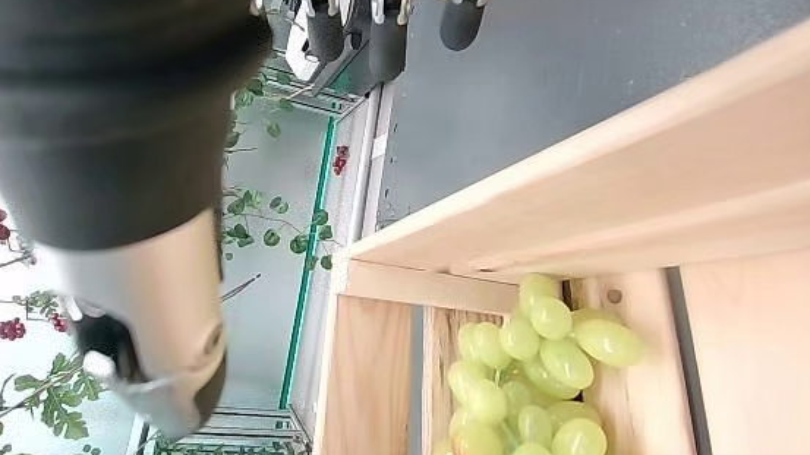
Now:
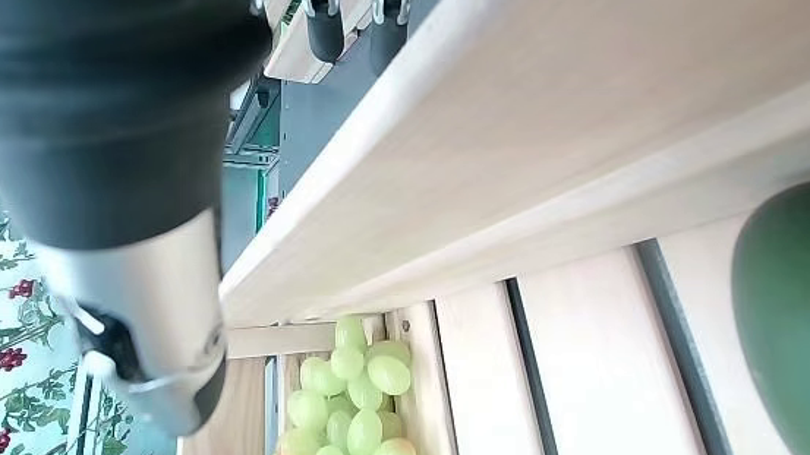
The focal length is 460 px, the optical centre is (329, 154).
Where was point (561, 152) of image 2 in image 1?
out of view
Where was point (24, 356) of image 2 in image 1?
hidden
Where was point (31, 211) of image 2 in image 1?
on the gripper
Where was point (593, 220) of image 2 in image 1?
out of view
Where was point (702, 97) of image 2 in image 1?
out of view
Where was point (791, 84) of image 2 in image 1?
out of view
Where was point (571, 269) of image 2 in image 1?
out of view
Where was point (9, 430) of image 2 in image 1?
hidden
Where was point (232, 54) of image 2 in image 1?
on the gripper
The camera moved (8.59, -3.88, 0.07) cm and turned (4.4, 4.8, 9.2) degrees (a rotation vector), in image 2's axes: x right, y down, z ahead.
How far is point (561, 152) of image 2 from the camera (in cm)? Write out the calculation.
Match in image 1: out of view, so can't triangulate
Estimated depth ≈ 9.0 cm
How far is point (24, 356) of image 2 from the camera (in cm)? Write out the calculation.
Match in image 1: hidden, so can't triangulate
Estimated depth ≈ 85.5 cm
